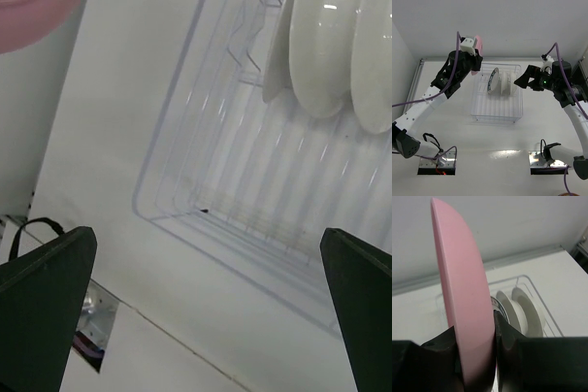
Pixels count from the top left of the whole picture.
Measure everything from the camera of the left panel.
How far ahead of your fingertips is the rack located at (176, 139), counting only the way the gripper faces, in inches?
13.9 in
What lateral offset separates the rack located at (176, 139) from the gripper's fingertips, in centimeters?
4.9 cm to the left
